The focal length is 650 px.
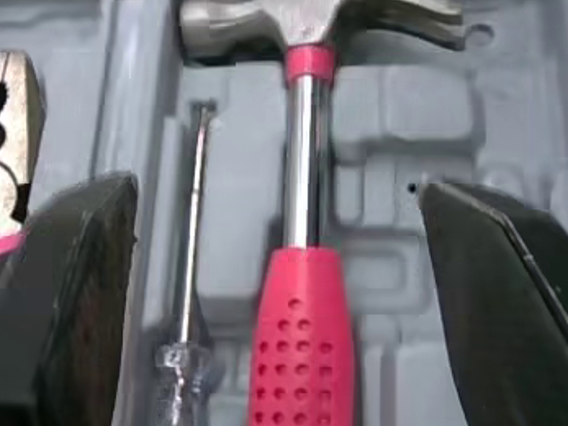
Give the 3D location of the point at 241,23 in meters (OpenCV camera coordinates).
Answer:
(-0.011, -0.049, 0.164)

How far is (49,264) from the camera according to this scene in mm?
67

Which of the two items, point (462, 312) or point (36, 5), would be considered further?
point (36, 5)

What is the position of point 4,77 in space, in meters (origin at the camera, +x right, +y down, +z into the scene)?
(-0.077, -0.037, 0.172)

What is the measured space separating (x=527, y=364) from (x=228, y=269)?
9.3cm

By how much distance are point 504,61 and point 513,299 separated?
11.5 cm

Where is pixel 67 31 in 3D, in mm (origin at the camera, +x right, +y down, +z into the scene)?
(-65, -55, 190)

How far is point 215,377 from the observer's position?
15.8cm

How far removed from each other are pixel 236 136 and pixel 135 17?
44mm

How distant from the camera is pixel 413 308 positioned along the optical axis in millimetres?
158

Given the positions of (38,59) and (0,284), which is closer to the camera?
(0,284)

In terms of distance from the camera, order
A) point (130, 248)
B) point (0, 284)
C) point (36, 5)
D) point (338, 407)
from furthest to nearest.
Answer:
point (36, 5), point (338, 407), point (130, 248), point (0, 284)

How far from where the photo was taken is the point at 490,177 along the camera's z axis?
0.16 m

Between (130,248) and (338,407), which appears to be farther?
(338,407)

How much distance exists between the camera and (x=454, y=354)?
92mm

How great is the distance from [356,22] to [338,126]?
0.03 m

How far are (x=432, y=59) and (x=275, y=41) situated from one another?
0.04m

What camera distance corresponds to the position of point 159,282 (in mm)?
150

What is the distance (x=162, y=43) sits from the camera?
16.4 cm

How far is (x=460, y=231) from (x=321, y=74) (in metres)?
0.08

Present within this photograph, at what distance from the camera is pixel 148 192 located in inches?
6.04

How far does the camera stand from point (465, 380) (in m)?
0.09

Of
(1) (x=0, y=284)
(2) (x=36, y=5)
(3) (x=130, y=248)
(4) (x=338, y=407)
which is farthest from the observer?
(2) (x=36, y=5)
